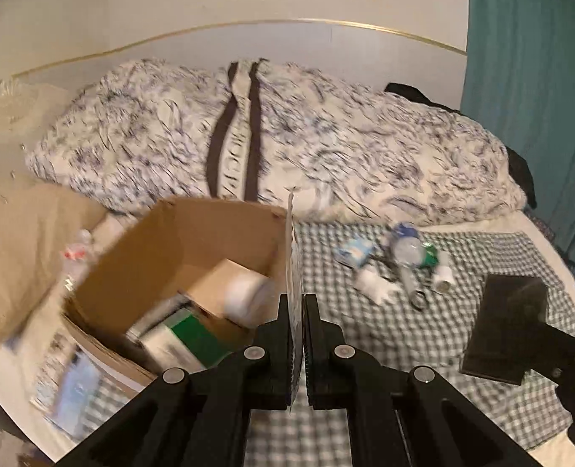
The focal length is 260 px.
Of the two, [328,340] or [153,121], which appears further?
[153,121]

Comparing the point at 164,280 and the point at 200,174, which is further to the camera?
the point at 200,174

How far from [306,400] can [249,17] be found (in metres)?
1.408

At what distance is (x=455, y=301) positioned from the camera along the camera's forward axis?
1.226ft

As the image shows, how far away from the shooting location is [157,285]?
37.3cm

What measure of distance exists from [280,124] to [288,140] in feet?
0.158

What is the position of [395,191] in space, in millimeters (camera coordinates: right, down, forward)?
(235, -92, 526)

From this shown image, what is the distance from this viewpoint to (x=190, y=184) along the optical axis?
53.2 centimetres

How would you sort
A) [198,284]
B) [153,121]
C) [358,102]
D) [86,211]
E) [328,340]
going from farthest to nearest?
1. [358,102]
2. [153,121]
3. [86,211]
4. [198,284]
5. [328,340]

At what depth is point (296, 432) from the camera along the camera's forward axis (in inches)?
8.97

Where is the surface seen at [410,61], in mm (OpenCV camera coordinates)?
(569, -813, 924)

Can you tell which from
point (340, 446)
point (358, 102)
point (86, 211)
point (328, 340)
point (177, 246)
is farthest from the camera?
point (358, 102)

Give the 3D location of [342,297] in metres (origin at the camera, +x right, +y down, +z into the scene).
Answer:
(0.088, 0.102, 0.400)

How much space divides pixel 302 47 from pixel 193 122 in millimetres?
817

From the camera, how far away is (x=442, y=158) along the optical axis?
1.860ft

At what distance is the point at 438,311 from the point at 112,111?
952mm

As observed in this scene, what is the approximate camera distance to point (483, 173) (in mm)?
577

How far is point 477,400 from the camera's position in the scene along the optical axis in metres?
0.226

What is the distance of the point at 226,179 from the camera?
1.695 ft

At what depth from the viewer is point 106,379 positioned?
249 millimetres

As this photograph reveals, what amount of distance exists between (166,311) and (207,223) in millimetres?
158

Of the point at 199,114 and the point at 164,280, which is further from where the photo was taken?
the point at 199,114

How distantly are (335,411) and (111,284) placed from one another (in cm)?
31.4
